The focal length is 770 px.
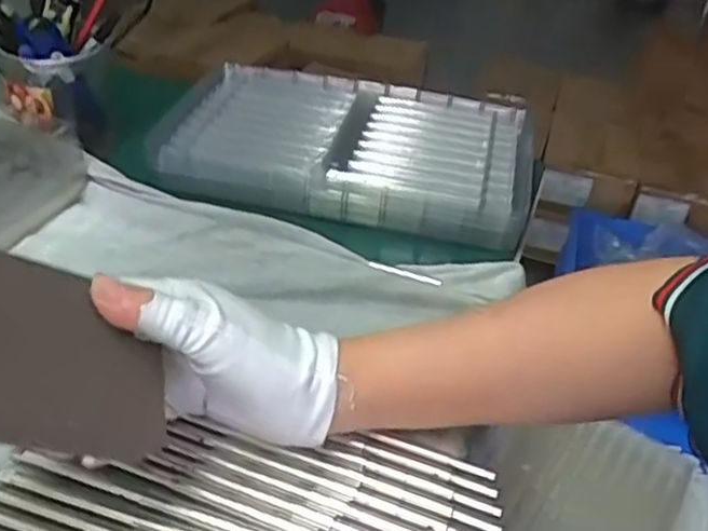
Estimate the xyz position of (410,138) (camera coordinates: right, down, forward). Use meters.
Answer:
(0.043, -0.097, 0.589)

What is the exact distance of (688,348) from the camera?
35.4 centimetres

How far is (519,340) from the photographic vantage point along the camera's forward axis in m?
0.365

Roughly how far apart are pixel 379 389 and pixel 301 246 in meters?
0.166

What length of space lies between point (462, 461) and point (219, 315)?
0.149 m

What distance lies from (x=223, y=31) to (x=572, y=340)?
1144 millimetres

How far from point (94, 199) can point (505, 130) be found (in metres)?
0.331

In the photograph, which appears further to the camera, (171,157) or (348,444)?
(171,157)

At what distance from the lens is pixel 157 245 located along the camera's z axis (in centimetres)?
51.2

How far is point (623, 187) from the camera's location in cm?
161.3

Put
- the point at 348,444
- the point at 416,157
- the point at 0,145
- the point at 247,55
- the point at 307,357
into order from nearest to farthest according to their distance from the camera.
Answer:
the point at 307,357 → the point at 348,444 → the point at 0,145 → the point at 416,157 → the point at 247,55

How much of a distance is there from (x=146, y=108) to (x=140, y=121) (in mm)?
23

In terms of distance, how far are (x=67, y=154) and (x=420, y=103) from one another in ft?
0.939

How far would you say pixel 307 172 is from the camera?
0.551 metres

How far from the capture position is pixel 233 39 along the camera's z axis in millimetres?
1377

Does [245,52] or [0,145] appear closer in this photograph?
[0,145]

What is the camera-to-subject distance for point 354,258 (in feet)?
1.643

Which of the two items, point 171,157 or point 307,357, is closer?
point 307,357

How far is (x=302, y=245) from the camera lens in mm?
502

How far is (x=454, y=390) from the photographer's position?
363 mm

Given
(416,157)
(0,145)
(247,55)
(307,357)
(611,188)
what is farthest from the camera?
(611,188)

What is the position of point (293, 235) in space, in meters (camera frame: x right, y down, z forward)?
(-0.040, -0.020, 0.508)

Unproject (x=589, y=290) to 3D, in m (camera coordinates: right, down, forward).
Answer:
(0.113, 0.012, 0.373)
